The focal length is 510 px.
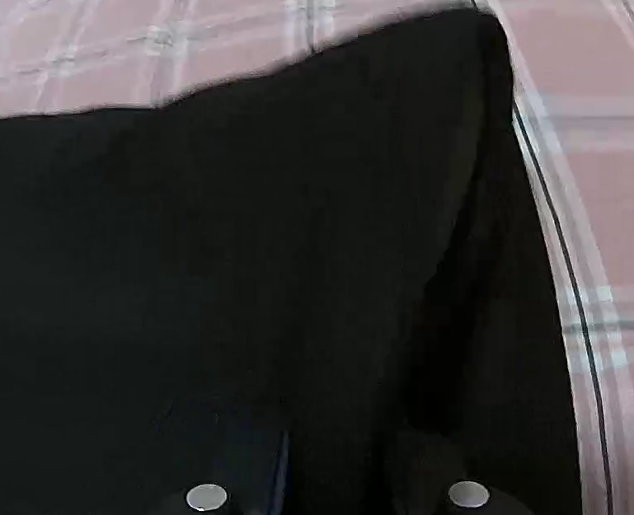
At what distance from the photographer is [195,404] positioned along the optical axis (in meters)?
0.150

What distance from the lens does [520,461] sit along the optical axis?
0.408 feet

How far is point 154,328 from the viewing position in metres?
0.162

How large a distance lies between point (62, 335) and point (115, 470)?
0.053 metres

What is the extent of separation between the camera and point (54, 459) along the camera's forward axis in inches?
5.98

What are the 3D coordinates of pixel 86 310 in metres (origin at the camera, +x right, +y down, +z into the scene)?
(-0.083, 0.018, 0.170)

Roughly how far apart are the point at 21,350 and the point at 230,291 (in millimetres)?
89

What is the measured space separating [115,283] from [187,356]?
0.041 m

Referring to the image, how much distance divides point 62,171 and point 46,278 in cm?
4.8

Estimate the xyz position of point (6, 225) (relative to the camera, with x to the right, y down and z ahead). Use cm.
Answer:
(-13.6, -1.5, 19.4)

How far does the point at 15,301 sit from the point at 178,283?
7.5cm

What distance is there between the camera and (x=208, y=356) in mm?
155

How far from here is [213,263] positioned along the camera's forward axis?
166mm

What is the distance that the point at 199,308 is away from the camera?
16.1 centimetres

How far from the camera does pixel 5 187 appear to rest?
0.660ft

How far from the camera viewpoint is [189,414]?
0.490 ft

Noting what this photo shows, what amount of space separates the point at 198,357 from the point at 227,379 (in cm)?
1.2

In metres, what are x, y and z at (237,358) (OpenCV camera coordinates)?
(-0.024, 0.030, 0.152)
